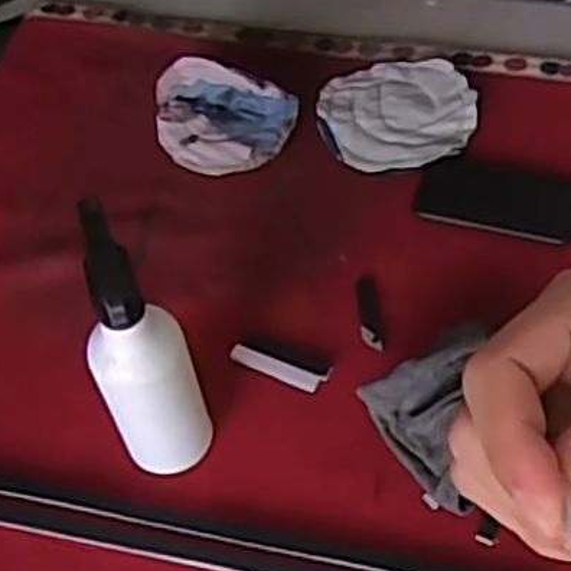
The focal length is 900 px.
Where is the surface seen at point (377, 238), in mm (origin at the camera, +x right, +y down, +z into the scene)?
(86, -44, 848)

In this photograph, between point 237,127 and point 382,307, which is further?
point 237,127

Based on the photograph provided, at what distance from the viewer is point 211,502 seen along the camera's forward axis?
2.315 feet

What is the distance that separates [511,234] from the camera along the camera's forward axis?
83.4 centimetres

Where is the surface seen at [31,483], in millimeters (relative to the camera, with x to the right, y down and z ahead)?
(-202, 157, 729)

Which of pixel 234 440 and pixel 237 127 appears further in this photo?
pixel 237 127

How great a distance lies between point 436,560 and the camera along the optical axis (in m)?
0.659

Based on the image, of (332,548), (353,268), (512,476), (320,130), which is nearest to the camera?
(512,476)

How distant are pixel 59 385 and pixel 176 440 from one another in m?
0.142

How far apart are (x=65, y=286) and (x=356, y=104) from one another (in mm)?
357

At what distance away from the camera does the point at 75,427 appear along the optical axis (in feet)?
2.483

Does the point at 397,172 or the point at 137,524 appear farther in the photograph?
the point at 397,172

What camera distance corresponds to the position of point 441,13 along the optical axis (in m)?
1.027

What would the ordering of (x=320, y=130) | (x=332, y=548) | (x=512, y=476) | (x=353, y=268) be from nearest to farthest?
(x=512, y=476), (x=332, y=548), (x=353, y=268), (x=320, y=130)

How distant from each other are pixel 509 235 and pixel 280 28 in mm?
398

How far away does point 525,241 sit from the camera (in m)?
0.828

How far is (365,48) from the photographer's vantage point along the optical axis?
1.011 meters

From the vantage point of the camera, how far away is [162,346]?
24.76 inches

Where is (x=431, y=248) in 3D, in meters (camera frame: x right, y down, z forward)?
(0.136, -0.034, 0.835)

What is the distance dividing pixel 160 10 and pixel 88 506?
0.658 m

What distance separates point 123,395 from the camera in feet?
2.076

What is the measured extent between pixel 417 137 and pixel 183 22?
13.23 inches

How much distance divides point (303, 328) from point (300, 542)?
0.198 m
